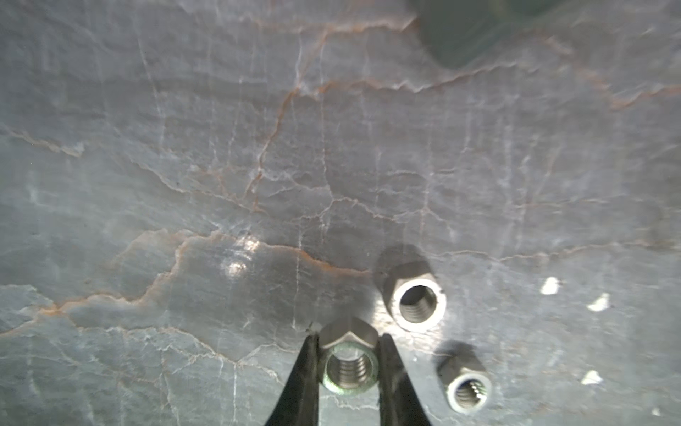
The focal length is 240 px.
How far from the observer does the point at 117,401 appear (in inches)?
4.40

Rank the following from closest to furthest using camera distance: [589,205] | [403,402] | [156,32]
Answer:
[403,402]
[156,32]
[589,205]

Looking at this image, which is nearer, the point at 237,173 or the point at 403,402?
the point at 403,402

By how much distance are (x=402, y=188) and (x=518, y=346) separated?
3.87 inches

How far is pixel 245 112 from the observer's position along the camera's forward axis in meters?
0.094

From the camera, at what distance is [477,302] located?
4.53 inches

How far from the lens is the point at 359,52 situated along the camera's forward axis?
0.093 m

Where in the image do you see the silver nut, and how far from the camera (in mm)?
[349, 371], 96 mm

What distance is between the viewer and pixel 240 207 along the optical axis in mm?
100

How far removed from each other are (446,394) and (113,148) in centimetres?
17.6

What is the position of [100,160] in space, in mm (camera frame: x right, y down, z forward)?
(-98, -18, 94)

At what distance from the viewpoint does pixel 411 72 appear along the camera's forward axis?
9.5cm

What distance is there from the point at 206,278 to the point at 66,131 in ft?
0.242

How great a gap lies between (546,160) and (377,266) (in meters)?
0.086

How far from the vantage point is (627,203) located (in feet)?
0.364

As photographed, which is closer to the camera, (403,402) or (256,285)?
(403,402)

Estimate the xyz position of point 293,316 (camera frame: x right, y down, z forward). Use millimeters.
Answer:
(-25, 46, 110)

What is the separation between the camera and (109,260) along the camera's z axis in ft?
0.330
